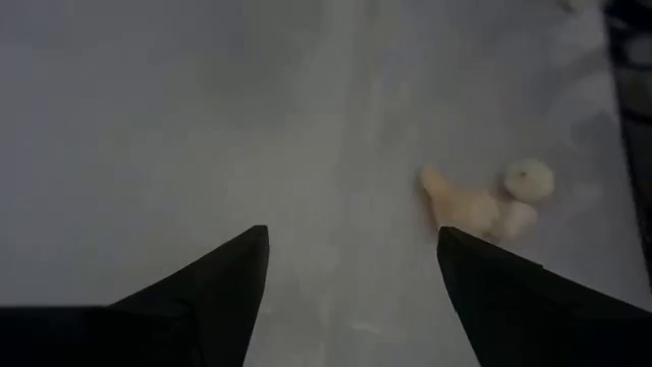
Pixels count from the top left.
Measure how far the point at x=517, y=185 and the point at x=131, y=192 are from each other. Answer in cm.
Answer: 29.1 centimetres
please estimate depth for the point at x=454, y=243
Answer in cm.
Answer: 9.6 centimetres
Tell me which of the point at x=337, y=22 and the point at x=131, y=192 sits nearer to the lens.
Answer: the point at x=131, y=192
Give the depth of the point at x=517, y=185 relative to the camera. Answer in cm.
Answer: 27.3 centimetres
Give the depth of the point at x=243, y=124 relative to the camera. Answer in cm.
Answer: 24.9 centimetres
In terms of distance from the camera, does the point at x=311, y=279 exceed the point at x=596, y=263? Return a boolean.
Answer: false
